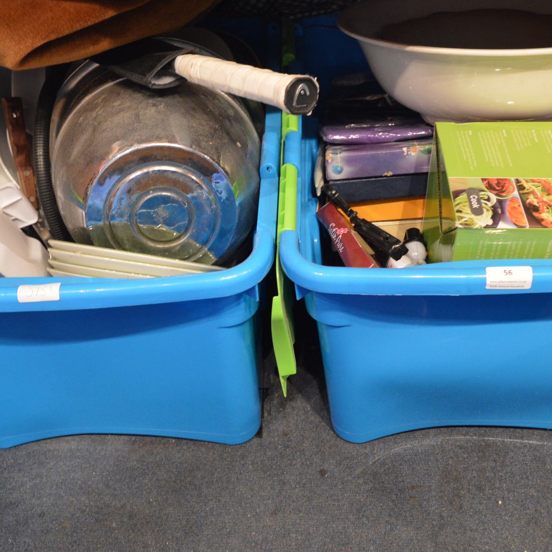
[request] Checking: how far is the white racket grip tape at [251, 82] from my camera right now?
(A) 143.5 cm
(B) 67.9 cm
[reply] (B) 67.9 cm
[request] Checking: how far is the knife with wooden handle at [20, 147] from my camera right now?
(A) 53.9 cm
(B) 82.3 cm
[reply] (B) 82.3 cm
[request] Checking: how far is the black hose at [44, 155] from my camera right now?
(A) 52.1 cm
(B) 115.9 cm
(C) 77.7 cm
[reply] (C) 77.7 cm
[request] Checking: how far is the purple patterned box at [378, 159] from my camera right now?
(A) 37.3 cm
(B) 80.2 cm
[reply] (B) 80.2 cm
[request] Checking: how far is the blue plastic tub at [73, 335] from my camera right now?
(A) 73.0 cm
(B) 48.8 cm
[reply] (A) 73.0 cm
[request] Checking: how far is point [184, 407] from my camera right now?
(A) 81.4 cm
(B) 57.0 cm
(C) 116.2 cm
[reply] (A) 81.4 cm
